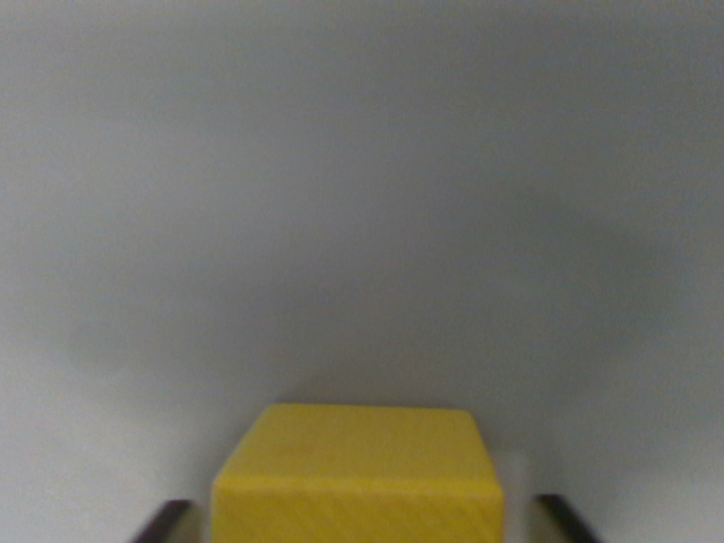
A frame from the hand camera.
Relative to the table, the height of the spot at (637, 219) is 0 millimetres.
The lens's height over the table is 140 millimetres.
